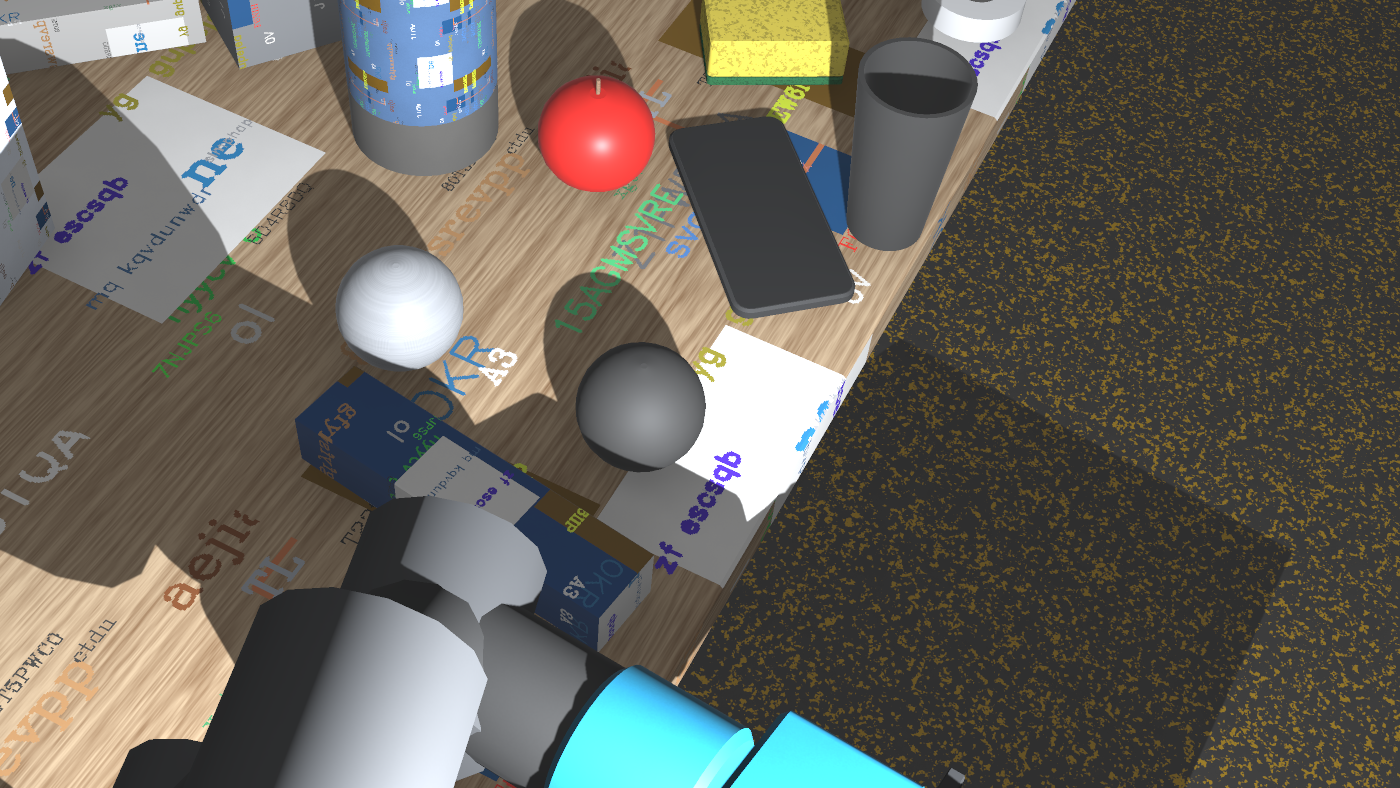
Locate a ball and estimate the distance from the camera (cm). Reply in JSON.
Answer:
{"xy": [640, 407], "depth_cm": 84.0}

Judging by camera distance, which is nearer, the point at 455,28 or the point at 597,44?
the point at 455,28

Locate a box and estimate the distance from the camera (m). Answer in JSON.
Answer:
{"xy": [450, 465], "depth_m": 0.839}

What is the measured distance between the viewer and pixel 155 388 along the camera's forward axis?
35.36 inches

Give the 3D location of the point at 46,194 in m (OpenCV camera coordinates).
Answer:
(-0.375, -0.114, 0.977)

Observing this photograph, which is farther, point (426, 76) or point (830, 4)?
point (830, 4)

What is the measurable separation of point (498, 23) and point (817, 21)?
0.675ft

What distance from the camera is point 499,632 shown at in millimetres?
569

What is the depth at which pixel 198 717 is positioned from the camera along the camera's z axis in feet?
2.574

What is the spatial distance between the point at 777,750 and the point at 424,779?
156 mm

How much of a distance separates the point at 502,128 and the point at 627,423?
0.914ft

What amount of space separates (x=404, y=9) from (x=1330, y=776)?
1157mm

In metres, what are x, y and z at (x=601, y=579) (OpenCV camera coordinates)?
(-0.047, 0.088, 0.806)

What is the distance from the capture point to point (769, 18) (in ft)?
3.504

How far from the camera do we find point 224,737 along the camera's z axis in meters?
0.439

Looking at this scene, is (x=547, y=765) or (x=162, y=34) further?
(x=162, y=34)

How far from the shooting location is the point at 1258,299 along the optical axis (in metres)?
1.964

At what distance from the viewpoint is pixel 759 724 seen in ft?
5.185

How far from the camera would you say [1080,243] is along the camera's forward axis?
6.553 feet
